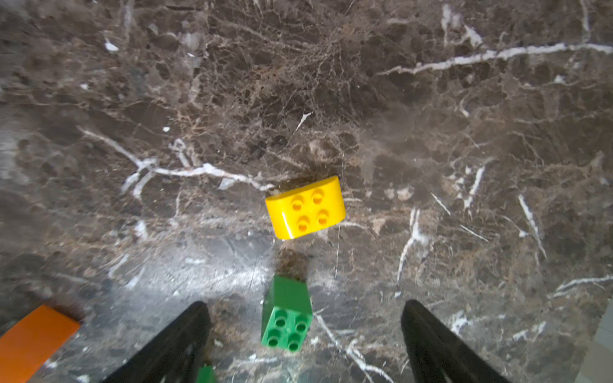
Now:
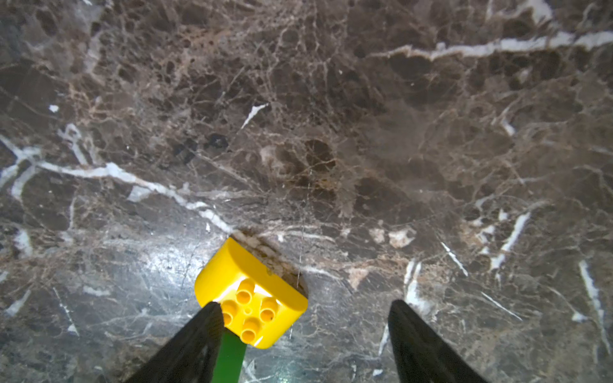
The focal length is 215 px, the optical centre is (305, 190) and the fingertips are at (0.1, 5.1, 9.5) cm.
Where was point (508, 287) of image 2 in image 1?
[477, 219]
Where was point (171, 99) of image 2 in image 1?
[248, 115]
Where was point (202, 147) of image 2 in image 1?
[270, 146]
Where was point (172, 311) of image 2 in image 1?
[251, 268]
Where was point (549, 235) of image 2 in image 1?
[498, 180]
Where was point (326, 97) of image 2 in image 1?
[350, 103]
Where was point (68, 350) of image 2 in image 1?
[173, 312]
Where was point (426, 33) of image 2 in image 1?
[409, 57]
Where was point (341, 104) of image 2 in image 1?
[360, 107]
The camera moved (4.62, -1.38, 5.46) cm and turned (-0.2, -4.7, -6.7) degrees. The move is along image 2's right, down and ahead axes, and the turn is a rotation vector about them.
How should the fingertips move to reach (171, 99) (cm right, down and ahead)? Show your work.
In image 1: (248, 115)
Lens distortion: small
Without the rotation = (248, 115) rotated by (0.2, 4.7, 6.7) degrees = (275, 110)
Disparity in x = 275 − 171 = 104 px
Pixels from centre = 275 − 305 = -30 px
Depth = (focal length × move right − pixels from centre × move ahead) ÷ disparity = (215 × 4.62 − (-30) × 5.46) ÷ 104 = (993.3 − (-163.8)) ÷ 104 = 1157.1 ÷ 104 = 11.1 cm
Right of the camera ≈ -6.9 cm
Down from the camera ≈ -4.4 cm
From the fingertips = (right, down, depth) − fingertips = (-6.9, -4.4, 11.1) − (0.1, 5.1, 9.5) = (-7.0, -9.5, 1.6) cm
Would the fingertips close on that exact spot? no
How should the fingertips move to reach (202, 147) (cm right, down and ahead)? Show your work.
In image 1: (270, 146)
Lens distortion: small
Without the rotation = (270, 146) rotated by (0.2, 4.7, 6.7) degrees = (293, 143)
Disparity in x = 293 − 202 = 91 px
Pixels from centre = 293 − 305 = -12 px
Depth = (focal length × move right − pixels from centre × move ahead) ÷ disparity = (215 × 4.62 − (-12) × 5.46) ÷ 91 = (993.3 − (-65.52)) ÷ 91 = 1058.82 ÷ 91 = 11.6 cm
Right of the camera = (x − centre x) × depth ÷ focal length = (202 − 305) × 11.6 ÷ 215 = -5.6 cm
Down from the camera = (y − centre y) × depth ÷ focal length = (147 − 190) × 11.6 ÷ 215 = -2.3 cm
From the fingertips = (right, down, depth) − fingertips = (-5.6, -2.3, 11.6) − (0.1, 5.1, 9.5) = (-5.7, -7.4, 2.1) cm
Would the fingertips close on that exact spot? no
